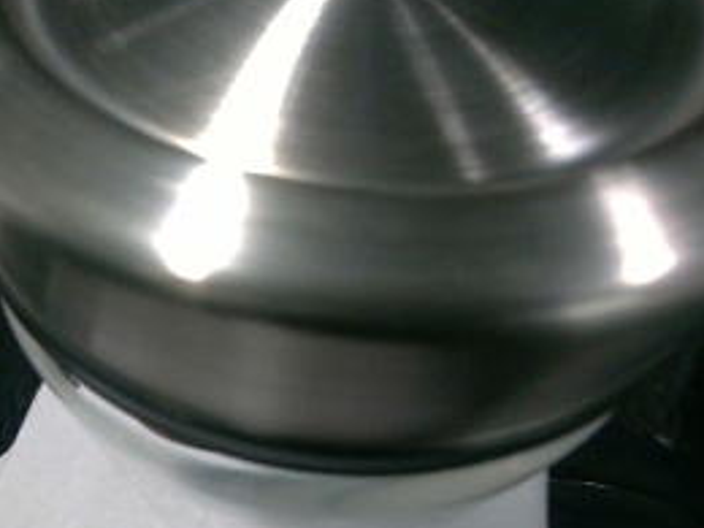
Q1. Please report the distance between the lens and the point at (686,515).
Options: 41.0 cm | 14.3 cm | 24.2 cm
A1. 24.2 cm

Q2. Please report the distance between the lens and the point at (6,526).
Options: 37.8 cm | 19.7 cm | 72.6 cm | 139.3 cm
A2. 19.7 cm

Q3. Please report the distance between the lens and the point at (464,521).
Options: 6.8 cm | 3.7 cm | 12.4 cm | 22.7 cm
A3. 22.7 cm

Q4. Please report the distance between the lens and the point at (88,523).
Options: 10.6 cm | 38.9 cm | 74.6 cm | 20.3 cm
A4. 20.3 cm

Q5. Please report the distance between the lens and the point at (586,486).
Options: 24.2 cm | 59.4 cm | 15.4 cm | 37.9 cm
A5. 24.2 cm

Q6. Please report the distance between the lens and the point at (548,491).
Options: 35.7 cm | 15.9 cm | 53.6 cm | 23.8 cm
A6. 23.8 cm

